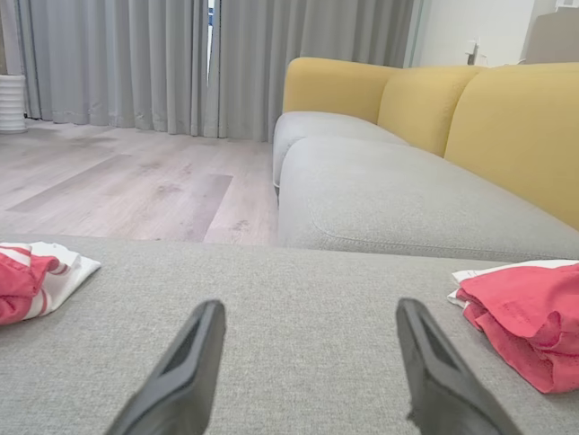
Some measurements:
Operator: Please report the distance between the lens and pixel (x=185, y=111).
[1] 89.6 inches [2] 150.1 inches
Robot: 2
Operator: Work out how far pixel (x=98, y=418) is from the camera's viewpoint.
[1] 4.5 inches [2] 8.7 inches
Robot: 2
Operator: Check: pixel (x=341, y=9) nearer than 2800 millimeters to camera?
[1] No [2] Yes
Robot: 1
